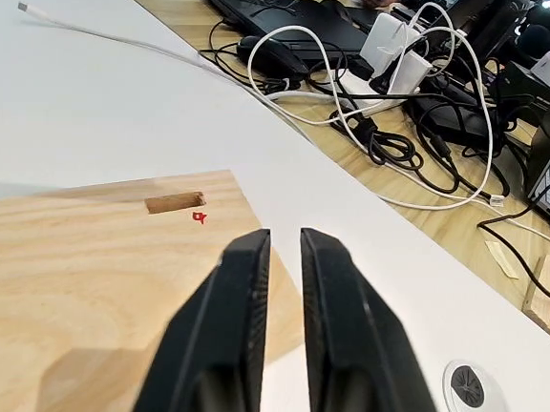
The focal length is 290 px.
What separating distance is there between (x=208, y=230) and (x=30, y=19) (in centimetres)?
34.2

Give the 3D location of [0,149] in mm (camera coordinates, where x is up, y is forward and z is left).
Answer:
(41, 216, 198)

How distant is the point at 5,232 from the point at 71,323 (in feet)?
0.211

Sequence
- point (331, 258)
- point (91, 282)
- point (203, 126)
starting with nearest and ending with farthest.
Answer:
point (331, 258)
point (91, 282)
point (203, 126)

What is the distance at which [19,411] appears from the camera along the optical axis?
115 mm

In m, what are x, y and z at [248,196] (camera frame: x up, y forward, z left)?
(0.008, 0.262, 0.024)

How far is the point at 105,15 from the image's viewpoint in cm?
38.4

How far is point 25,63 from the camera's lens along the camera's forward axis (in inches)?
11.06

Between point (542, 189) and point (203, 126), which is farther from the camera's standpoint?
point (542, 189)

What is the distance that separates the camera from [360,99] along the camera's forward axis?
432mm

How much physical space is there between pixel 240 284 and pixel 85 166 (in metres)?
0.216

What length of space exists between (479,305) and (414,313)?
0.080 meters

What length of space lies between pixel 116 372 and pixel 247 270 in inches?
4.24

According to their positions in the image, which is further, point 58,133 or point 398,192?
point 398,192

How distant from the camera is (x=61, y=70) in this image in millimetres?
292

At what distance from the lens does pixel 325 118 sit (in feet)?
1.367

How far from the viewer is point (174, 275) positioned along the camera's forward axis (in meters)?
0.170

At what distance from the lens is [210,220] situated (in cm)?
20.2

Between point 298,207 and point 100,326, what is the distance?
178mm

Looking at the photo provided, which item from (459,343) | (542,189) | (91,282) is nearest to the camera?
(91,282)

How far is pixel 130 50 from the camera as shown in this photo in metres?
0.352

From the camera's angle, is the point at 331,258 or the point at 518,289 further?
the point at 518,289

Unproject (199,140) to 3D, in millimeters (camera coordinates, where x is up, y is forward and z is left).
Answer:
(64, 288, 74)
